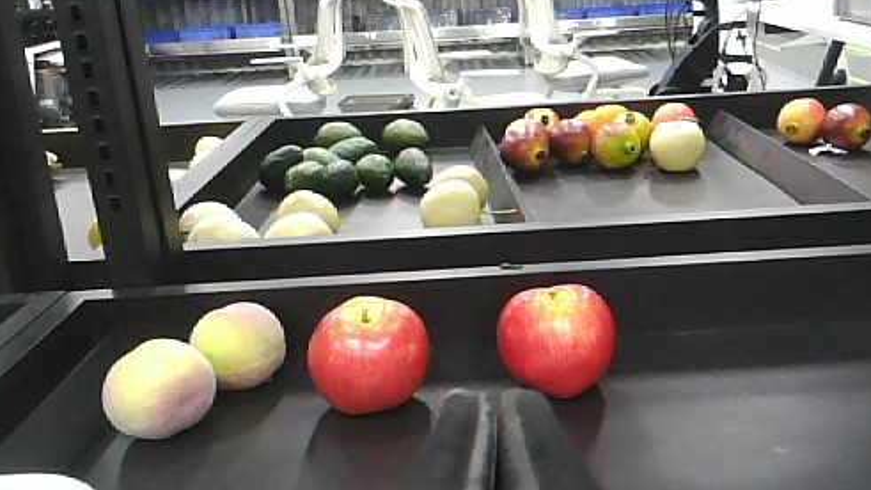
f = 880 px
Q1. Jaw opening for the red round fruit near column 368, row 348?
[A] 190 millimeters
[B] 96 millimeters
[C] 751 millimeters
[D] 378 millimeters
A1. B

